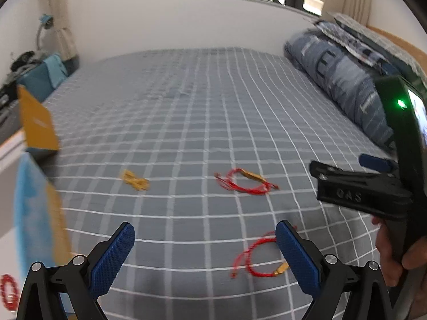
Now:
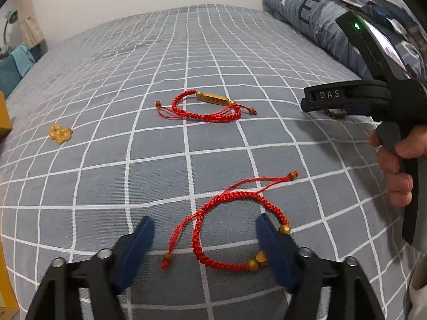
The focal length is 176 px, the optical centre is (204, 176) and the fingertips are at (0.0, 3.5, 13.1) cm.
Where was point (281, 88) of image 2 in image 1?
[296, 164]
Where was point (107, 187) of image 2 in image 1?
[194, 231]
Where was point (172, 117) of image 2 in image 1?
[228, 188]
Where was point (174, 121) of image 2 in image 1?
[229, 190]
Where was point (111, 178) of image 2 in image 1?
[195, 226]
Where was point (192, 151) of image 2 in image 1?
[243, 213]
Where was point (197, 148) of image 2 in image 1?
[246, 212]
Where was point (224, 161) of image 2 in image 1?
[261, 221]
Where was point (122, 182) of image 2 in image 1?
[203, 229]
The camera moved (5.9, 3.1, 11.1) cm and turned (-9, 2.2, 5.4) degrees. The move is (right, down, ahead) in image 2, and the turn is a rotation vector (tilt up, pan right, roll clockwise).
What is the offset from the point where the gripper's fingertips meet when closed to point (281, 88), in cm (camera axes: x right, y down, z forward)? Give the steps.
Match in image 1: (296, 164)
Lens distortion: too large to triangulate
Estimated depth ≈ 20.8 cm
Right of the camera ≈ 10.8 cm
Down from the camera ≈ -12.3 cm
Offset = (right, down, depth) − fingertips = (10.8, -12.3, 20.8) − (0.0, 3.5, 13.1) = (10.8, -15.8, 7.7) cm
Would the fingertips close on that exact spot? no
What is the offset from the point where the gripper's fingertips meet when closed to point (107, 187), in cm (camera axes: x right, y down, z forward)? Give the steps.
Match in image 1: (194, 231)
Lens distortion: too large to triangulate
Estimated depth ≈ 12.5 cm
Right of the camera ≈ -7.7 cm
Down from the camera ≈ 0.9 cm
Offset = (right, down, depth) − fingertips = (-7.7, 0.9, 12.5) − (0.0, 3.5, 13.1) = (-7.7, -2.6, -0.6) cm
Would the fingertips close on that exact spot? no
